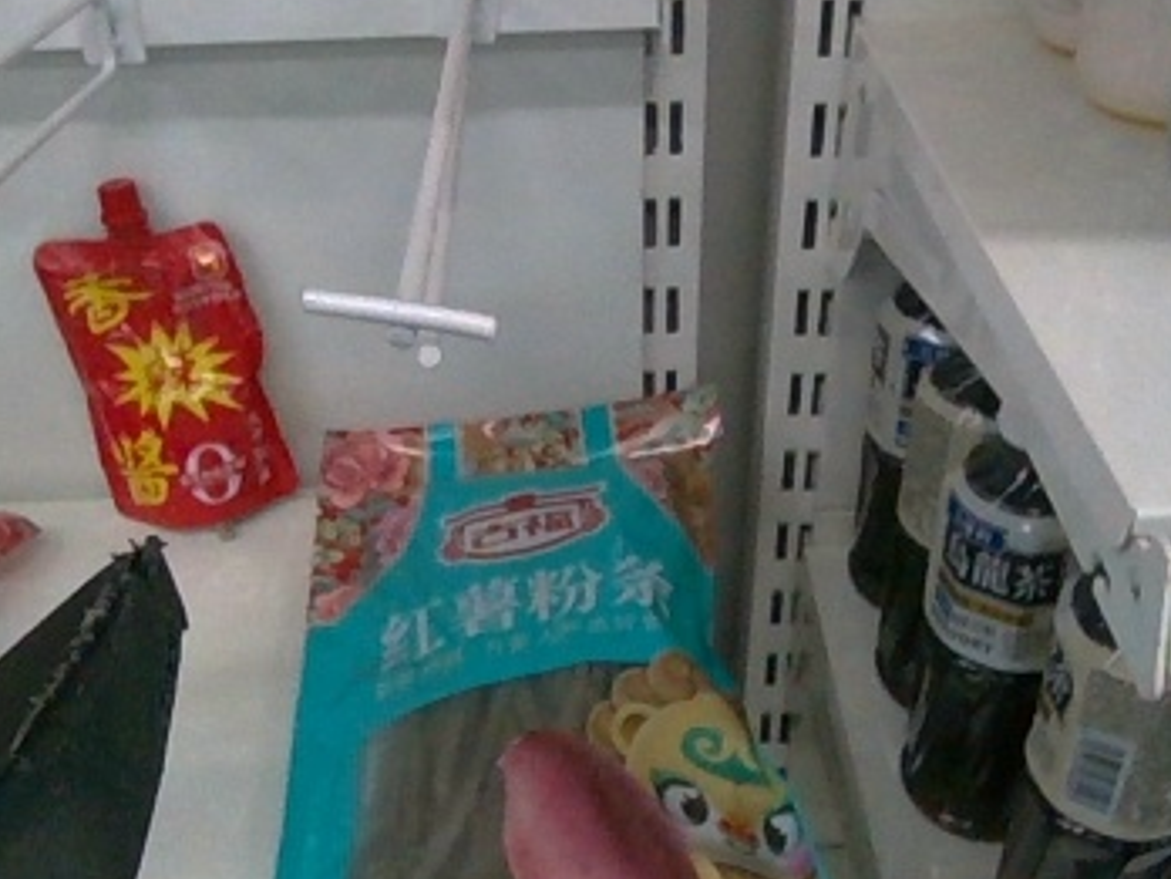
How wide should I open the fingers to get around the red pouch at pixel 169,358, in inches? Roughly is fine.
approx. 3 in

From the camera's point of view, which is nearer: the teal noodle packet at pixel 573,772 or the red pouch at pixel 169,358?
the teal noodle packet

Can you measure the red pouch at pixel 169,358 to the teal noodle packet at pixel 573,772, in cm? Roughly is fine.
approx. 29 cm

